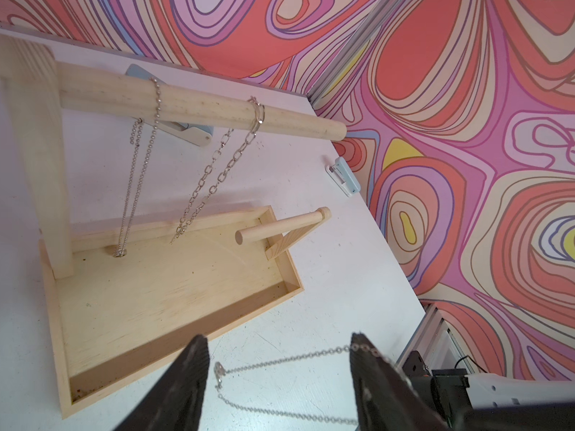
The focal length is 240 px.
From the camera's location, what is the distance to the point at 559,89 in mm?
493

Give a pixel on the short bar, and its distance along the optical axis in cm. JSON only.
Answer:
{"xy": [279, 227], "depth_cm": 27.3}

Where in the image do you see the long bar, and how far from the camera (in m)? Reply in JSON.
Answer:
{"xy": [193, 109], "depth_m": 0.133}

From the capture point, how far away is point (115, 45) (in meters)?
0.435

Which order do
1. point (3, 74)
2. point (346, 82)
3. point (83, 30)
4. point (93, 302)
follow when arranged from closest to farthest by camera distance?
point (3, 74) < point (93, 302) < point (83, 30) < point (346, 82)

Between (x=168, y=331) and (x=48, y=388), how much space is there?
0.350ft

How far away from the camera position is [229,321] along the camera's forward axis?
0.338 meters

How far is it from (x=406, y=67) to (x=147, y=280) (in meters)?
0.770

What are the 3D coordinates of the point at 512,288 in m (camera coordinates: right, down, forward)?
(0.532, 0.161, 0.596)

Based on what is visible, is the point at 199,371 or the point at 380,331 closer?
the point at 199,371

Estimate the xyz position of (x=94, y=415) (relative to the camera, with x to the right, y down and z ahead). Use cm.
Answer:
(-18.5, 17.9, 22.5)

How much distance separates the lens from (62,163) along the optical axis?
12.1 cm

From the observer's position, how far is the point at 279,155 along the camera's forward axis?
1.913ft

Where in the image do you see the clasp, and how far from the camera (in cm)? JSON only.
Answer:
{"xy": [218, 370], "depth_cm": 30.1}

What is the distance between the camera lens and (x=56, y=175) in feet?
0.410

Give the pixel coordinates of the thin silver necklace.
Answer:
[286, 359]

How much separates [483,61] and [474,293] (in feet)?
1.726

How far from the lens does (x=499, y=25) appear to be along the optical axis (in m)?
0.534

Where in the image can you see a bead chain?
(133, 179)

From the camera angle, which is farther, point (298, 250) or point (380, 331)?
point (380, 331)

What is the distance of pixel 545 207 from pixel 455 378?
0.414 m

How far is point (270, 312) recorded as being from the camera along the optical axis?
1.274 ft

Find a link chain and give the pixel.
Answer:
(258, 123)
